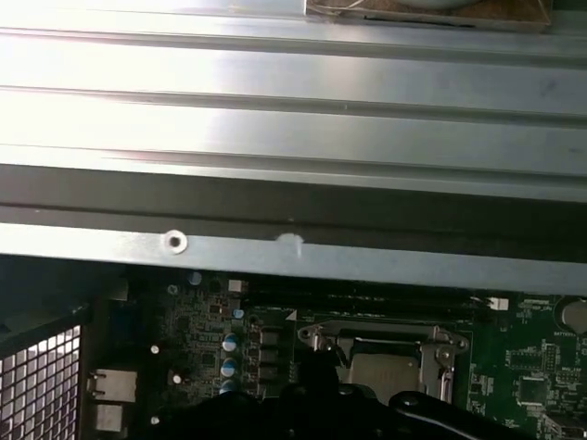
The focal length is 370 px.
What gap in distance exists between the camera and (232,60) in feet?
0.783

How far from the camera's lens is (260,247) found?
2.92 inches

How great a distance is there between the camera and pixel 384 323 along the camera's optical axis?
0.221 meters

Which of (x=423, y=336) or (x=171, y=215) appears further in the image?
(x=423, y=336)

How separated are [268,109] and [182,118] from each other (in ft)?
0.187

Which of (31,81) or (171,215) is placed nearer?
(171,215)

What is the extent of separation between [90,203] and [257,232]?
3.5 centimetres

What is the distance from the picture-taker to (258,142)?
0.246 metres

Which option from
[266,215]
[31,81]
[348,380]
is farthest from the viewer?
[31,81]

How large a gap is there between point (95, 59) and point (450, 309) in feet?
0.904

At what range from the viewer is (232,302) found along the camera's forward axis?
206 millimetres

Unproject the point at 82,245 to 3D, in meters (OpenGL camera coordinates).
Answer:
(-0.043, -0.005, -0.075)

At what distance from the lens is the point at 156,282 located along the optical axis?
0.741ft

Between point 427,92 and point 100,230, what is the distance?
0.232m

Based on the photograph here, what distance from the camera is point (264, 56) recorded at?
0.786 feet

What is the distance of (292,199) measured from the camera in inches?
2.91

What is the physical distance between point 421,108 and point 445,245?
19.9 centimetres

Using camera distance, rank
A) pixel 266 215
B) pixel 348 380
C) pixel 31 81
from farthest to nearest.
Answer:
pixel 31 81, pixel 348 380, pixel 266 215

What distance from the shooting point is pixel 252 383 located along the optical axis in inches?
8.73

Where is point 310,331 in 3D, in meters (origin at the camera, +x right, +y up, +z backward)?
(0.010, -0.068, -0.222)

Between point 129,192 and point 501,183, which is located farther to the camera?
point 501,183

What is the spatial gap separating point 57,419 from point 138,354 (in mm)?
49

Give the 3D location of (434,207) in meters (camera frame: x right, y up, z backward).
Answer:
(0.028, 0.002, -0.072)
